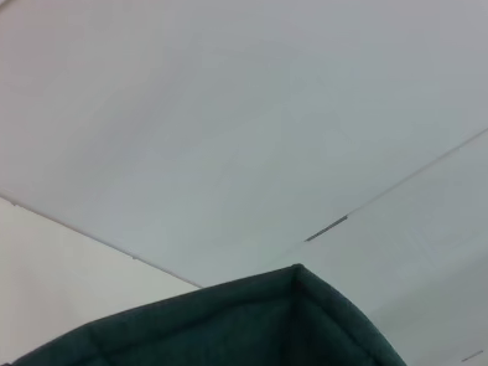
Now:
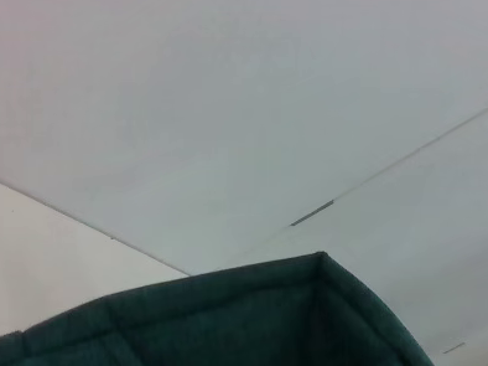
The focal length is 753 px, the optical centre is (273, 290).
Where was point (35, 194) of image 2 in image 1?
[60, 216]
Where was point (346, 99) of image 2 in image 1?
[357, 119]
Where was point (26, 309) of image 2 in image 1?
[54, 327]
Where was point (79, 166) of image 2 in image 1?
[102, 189]
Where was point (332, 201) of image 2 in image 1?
[345, 216]
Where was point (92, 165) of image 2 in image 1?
[114, 188]
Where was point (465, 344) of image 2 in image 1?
[481, 353]
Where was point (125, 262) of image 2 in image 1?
[146, 279]
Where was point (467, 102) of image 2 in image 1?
[475, 118]
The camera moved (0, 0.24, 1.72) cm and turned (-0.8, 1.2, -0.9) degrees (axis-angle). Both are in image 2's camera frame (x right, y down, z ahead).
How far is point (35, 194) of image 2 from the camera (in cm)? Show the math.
Match in image 1: (60, 216)
Lens distortion: small
Corrected for the turn = (60, 216) rotated by (0.8, -1.2, 0.9) degrees = (44, 201)
Disparity in x = 44 − 35 = 9 px, too small to triangulate
Depth ≈ 48.2 cm
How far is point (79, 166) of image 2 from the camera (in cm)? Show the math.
Match in image 1: (102, 189)
Lens distortion: small
Corrected for the turn = (102, 189) rotated by (0.8, -1.2, 0.9) degrees = (87, 175)
Disparity in y = 175 − 166 = 9 px, too small to triangulate
Depth ≈ 47.3 cm
